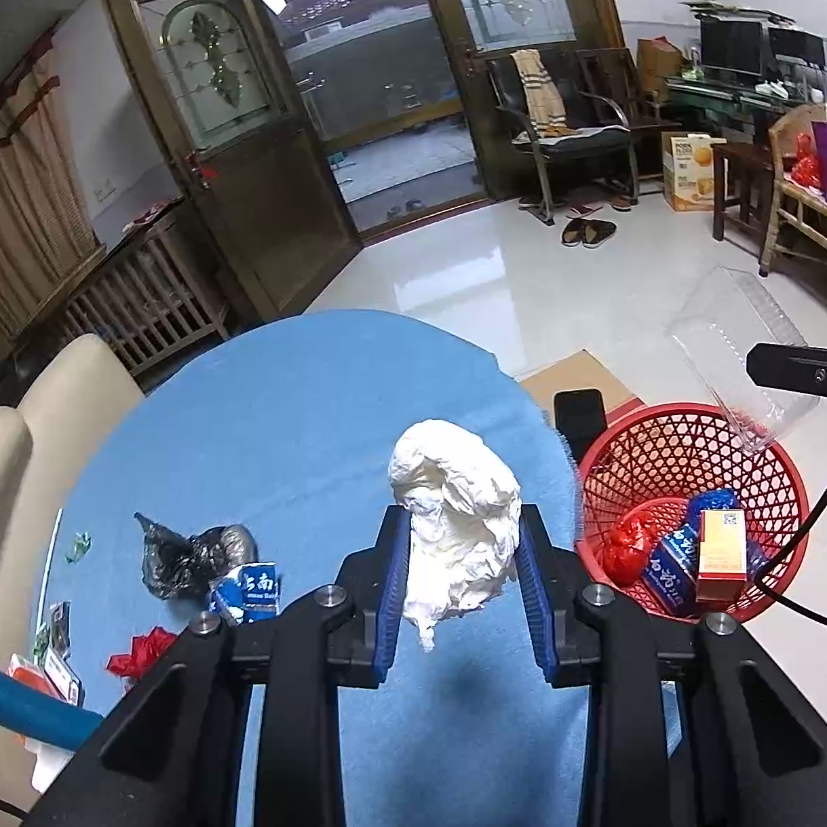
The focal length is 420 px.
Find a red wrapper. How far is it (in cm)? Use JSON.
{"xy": [628, 546], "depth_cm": 38.4}
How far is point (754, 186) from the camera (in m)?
1.425
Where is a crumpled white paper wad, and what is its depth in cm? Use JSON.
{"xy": [455, 509], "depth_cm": 11.6}
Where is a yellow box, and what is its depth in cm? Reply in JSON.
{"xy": [723, 553], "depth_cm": 30.3}
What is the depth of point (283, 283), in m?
1.957
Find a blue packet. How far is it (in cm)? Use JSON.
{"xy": [248, 593], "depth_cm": 29.9}
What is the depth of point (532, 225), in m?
2.061
